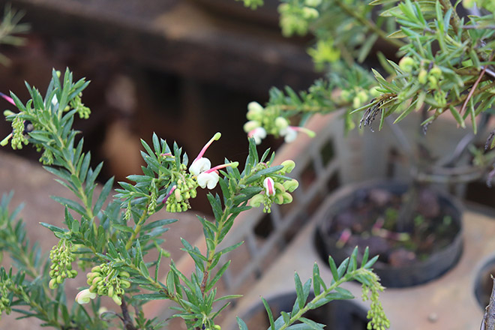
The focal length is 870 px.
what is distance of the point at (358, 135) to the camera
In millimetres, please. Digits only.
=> 797
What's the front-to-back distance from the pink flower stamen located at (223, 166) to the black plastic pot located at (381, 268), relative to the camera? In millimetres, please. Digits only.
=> 241
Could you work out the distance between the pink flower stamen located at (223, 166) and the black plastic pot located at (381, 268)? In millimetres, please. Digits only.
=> 278
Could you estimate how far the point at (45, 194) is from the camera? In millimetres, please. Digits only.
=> 842
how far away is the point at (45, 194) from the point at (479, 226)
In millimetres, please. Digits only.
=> 408
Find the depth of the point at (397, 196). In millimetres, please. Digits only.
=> 769
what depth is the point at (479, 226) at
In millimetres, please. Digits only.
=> 743
